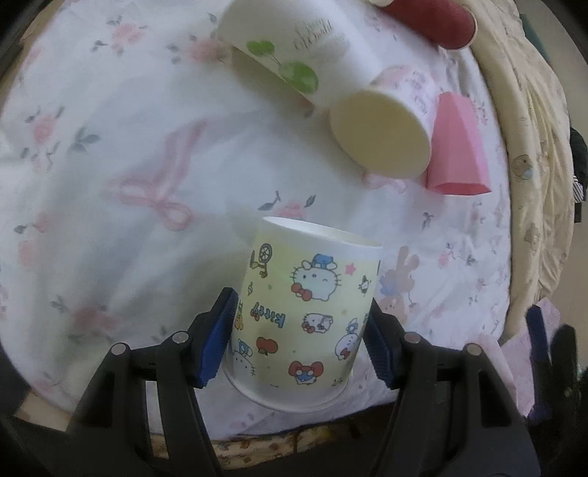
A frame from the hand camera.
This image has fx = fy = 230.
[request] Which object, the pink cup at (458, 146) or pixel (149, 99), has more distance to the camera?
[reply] The pink cup at (458, 146)
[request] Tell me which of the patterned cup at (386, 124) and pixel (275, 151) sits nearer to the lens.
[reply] The patterned cup at (386, 124)
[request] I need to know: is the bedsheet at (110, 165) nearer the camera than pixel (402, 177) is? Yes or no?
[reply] Yes
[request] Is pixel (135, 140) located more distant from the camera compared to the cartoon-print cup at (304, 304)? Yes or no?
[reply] Yes
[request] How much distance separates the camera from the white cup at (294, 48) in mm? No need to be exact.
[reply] 84 mm
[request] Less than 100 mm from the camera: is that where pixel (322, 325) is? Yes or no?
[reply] Yes
